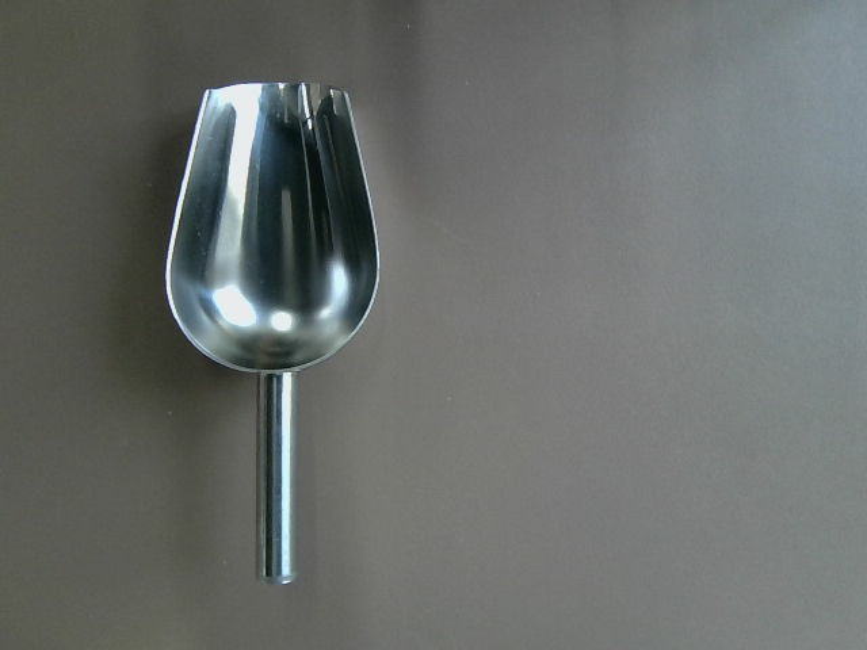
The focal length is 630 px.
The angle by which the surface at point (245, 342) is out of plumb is 57°.
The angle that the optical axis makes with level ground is 86°.
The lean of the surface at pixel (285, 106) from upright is 85°.
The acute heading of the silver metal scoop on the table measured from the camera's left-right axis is 90°.
